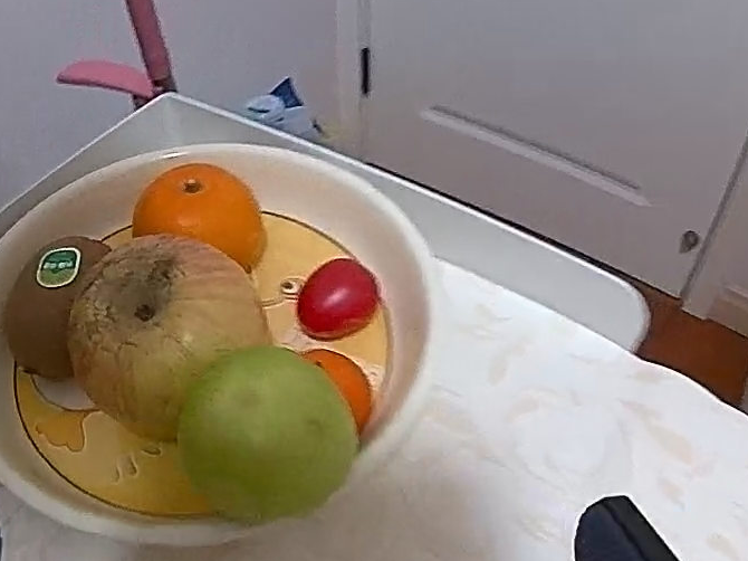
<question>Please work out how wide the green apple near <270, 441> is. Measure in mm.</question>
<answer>Looks like 49 millimetres.</answer>
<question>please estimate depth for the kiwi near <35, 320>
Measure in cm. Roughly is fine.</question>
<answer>It's 26 centimetres away.</answer>
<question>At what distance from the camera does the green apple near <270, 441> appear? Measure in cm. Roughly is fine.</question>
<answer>About 18 centimetres.</answer>
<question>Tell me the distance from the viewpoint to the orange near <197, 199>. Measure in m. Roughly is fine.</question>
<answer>Around 0.28 metres.</answer>
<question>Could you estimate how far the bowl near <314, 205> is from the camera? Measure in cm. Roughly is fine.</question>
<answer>32 centimetres or so.</answer>
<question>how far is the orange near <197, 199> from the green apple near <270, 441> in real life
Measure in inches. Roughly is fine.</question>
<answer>Around 5 inches, point to point.</answer>
